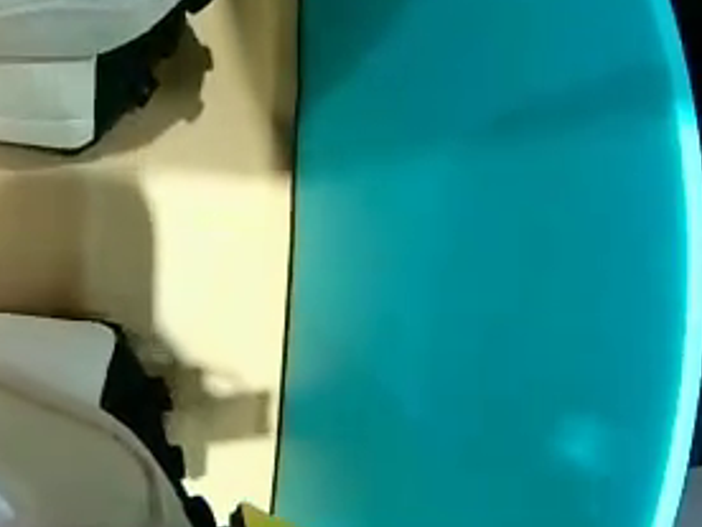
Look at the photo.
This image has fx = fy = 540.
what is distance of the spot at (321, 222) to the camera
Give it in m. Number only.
0.17
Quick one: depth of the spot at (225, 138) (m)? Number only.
0.17
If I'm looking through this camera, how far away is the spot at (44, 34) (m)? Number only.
0.09
